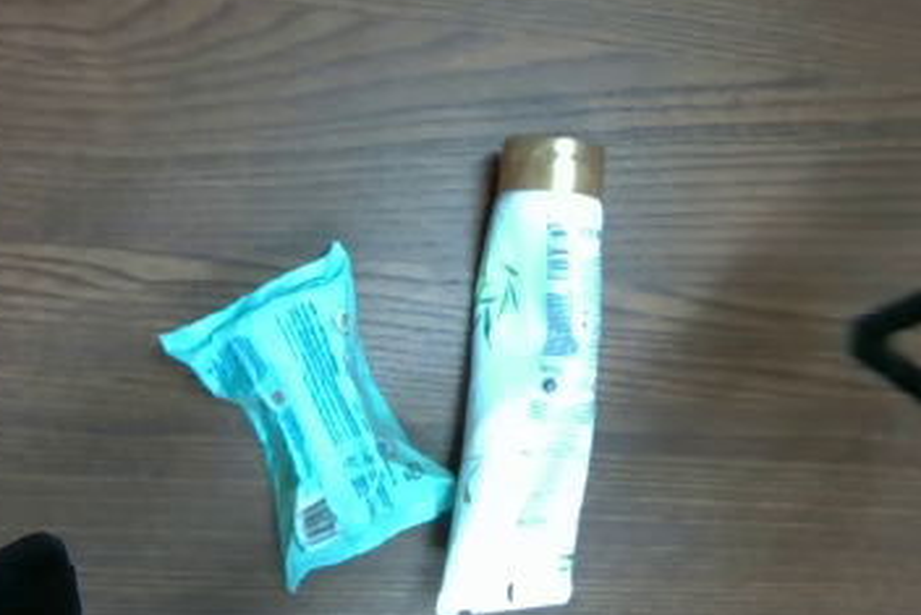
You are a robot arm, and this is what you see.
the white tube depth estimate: 367 millimetres
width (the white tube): 55 millimetres
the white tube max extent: 208 millimetres
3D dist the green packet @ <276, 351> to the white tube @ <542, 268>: 117 millimetres
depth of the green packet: 351 millimetres
